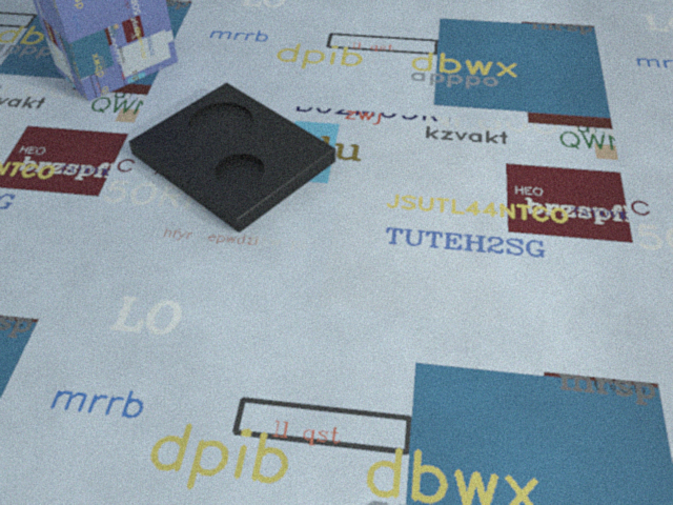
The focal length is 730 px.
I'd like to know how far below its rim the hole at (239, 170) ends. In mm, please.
5
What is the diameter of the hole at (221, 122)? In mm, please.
42
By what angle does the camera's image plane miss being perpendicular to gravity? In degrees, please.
41
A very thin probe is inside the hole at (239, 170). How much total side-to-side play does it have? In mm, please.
31
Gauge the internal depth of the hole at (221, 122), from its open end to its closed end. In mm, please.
3
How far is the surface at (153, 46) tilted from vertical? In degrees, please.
0
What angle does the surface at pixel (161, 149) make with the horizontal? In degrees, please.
0
